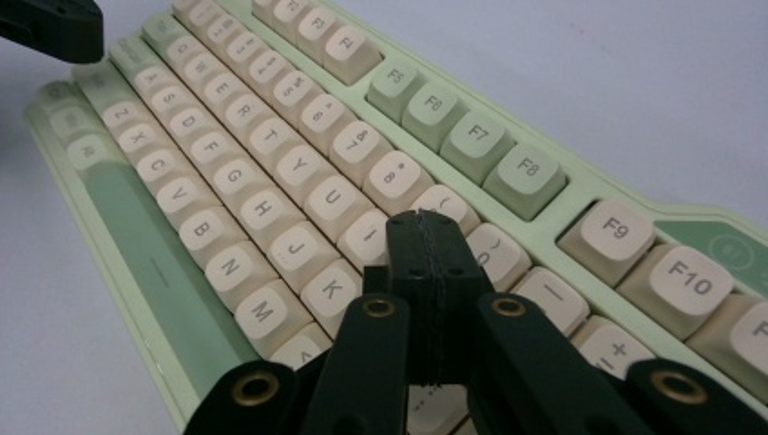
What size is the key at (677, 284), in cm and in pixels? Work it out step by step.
True span ≈ 1.9 cm
Edge pixels: (650, 316), (702, 256)
Span in pixels = √((702 - 650)² + (316 - 256)²) = 79 px
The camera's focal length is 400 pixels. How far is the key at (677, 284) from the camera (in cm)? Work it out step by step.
Distance from the camera = focal length × true span / span in pixels = 400 × 1.9 / 79 = 9.6 cm
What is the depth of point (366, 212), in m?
0.122
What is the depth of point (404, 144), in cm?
13.4
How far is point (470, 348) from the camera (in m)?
0.076
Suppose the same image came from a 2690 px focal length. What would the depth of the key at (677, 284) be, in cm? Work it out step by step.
Distance from the camera = focal length × true span / span in pixels = 2690 × 1.9 / 79 = 64.7 cm
